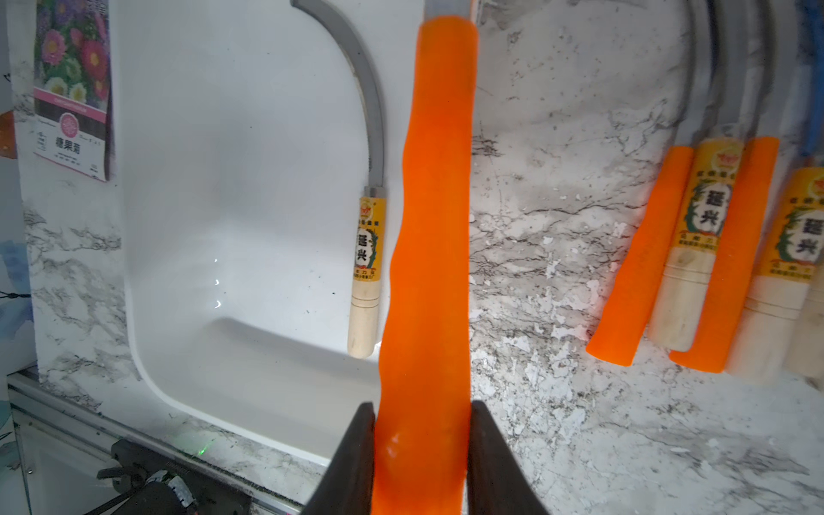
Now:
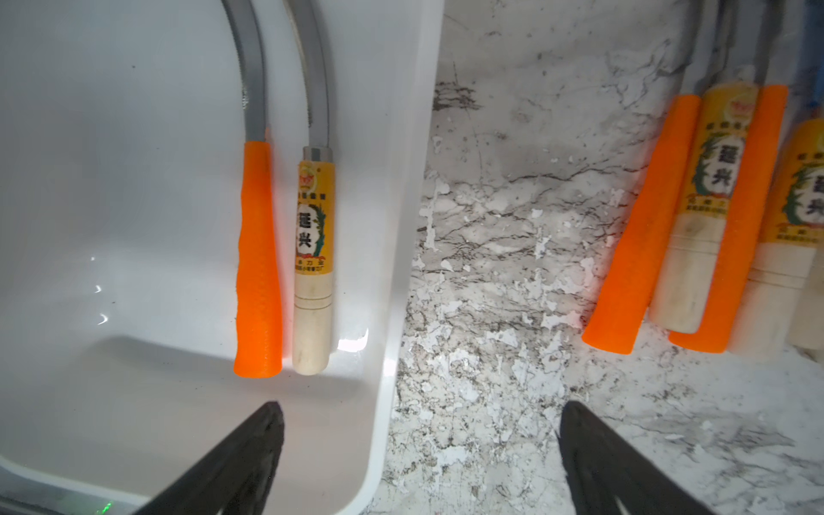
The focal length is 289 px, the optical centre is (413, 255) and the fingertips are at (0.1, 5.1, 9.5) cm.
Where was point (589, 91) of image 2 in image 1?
[594, 141]
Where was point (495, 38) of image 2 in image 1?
[514, 102]
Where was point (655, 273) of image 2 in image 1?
[652, 296]
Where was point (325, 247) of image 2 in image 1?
[376, 261]
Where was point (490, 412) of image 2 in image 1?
[505, 406]
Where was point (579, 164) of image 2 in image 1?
[585, 201]
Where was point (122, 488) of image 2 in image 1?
[233, 423]
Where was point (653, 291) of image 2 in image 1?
[651, 312]
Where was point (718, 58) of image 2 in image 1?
[710, 114]
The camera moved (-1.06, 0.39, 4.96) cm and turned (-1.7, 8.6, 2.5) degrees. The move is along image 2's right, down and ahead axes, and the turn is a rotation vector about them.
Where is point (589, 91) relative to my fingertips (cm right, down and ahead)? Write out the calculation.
In image 1: (594, 141)
Lens distortion: small
Corrected for the turn = (594, 141) rotated by (1.7, -8.6, -2.5) degrees = (535, 134)
Parallax in x = 535 - 589 = -54 px
Pixels from centre = 535 - 413 = 122 px
Depth = (focal length × move right - pixels from centre × move ahead) / parallax = (289 × (-1.06) - 122 × 4.96) / (-54) = (-306.34 - 605.12) / (-54) = -911.46 / (-54) = 16.9 cm
Right of the camera ≈ 10.3 cm
Down from the camera ≈ -9.0 cm
From the fingertips = (right, down, depth) - fingertips = (10.3, -9.0, 16.9) - (0.1, 5.1, 9.5) = (10.2, -14.1, 7.4) cm
If I closed now, would that point be between the fingertips? no
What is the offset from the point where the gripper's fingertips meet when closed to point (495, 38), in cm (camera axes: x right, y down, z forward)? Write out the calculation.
In image 1: (514, 102)
Lens distortion: small
Corrected for the turn = (514, 102) rotated by (1.7, -8.6, -2.5) degrees = (462, 94)
Parallax in y = 94 - 38 = 56 px
Pixels from centre = 94 - 255 = -161 px
Depth = (focal length × move down - pixels from centre × move ahead) / parallax = (289 × 0.39 - (-161) × 4.96) / 56 = (112.71 - (-798.56)) / 56 = 911.27 / 56 = 16.3 cm
Right of the camera ≈ 4.7 cm
Down from the camera ≈ -11.4 cm
From the fingertips = (right, down, depth) - fingertips = (4.7, -11.4, 16.3) - (0.1, 5.1, 9.5) = (4.6, -16.5, 6.8) cm
If I closed now, would that point be between the fingertips? no
